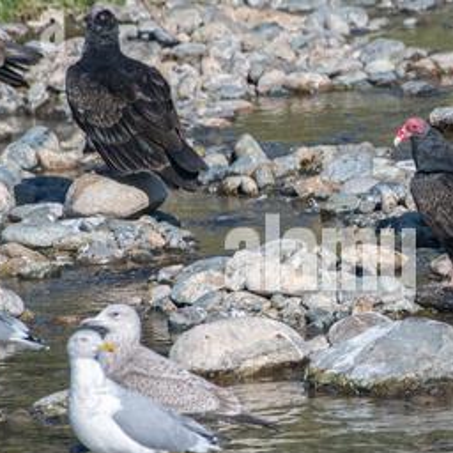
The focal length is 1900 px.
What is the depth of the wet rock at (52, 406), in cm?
1098.4
